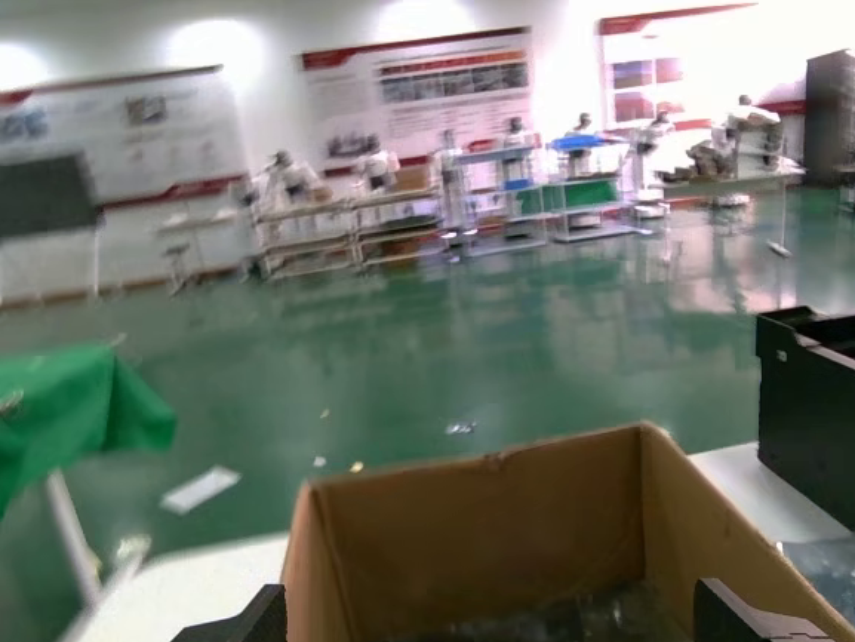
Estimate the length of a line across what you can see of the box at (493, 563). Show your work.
Real size ~ 24.9 cm
Endpoints: (284, 578), (771, 544)
Size in the image = sqrt((771 - 284)**2 + (578 - 544)**2) = 488 px
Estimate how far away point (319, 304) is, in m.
5.26
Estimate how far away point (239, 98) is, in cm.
583.8
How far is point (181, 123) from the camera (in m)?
5.81
